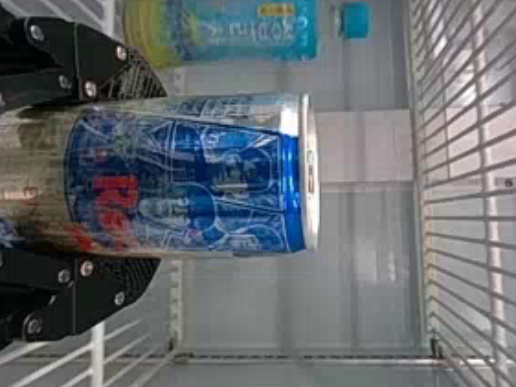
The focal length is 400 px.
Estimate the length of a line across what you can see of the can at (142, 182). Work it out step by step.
Actual span: about 5.0 cm
Opposite edges: (141, 101), (143, 255)
Span in the image = sqrt((143 - 141)^2 + (255 - 101)^2) = 154 px
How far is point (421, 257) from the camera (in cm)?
44.9
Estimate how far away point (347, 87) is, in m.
0.49
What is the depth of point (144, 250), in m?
0.13
